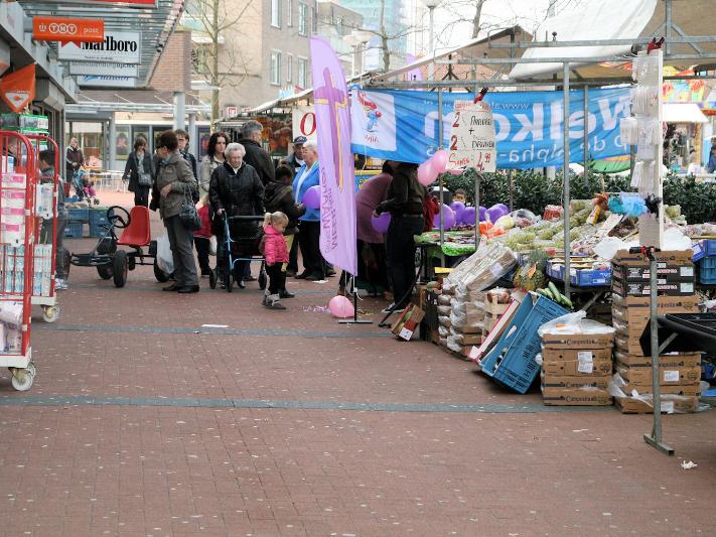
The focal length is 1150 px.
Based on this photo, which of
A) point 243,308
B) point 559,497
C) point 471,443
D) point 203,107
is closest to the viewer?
point 559,497

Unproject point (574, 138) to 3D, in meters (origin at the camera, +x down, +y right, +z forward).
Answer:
(-1.46, 2.43, 12.91)

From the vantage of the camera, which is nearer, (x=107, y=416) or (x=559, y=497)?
(x=559, y=497)

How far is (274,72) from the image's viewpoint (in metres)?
61.9

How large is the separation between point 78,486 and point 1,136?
3429mm

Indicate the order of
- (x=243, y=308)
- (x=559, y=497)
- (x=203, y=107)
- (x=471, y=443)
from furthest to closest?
(x=203, y=107)
(x=243, y=308)
(x=471, y=443)
(x=559, y=497)

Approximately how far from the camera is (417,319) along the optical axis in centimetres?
1158

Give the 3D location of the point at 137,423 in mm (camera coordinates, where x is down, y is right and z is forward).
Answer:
(1019, -1450, 7525)

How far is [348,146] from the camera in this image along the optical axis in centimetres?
1194

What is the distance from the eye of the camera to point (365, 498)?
6016 mm

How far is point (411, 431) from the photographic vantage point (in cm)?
758

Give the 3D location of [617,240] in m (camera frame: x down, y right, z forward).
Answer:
(-0.24, 2.18, 9.66)

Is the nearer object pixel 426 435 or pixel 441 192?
pixel 426 435

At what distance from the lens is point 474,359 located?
10.1 metres

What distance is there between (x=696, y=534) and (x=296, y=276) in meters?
12.3

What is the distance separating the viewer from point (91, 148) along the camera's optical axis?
5191 cm

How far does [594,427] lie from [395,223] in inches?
214

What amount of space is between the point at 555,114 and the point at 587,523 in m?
7.42

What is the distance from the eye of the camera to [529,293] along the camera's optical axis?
922cm

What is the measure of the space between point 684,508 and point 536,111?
6.99 meters

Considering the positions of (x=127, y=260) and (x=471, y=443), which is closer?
(x=471, y=443)

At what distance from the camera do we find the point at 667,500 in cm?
609

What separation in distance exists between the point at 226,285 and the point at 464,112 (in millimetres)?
5508
